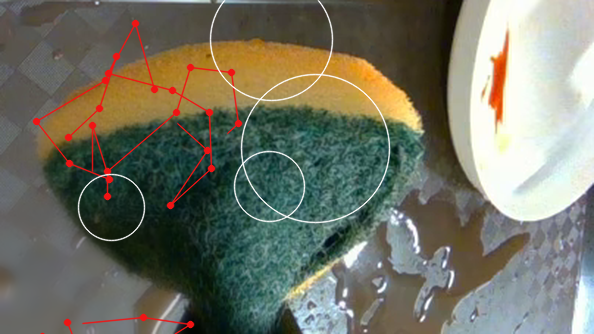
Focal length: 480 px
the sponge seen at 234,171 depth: 6.5 cm
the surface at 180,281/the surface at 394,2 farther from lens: the surface at 394,2
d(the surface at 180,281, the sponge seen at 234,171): 2.0 cm
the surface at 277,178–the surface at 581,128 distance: 31.3 cm
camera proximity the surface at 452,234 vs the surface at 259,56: the surface at 259,56
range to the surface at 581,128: 32.1 cm
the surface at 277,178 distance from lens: 6.7 cm
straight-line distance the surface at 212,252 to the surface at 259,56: 3.0 cm
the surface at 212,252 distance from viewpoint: 6.9 cm
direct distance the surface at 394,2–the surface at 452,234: 13.2 cm
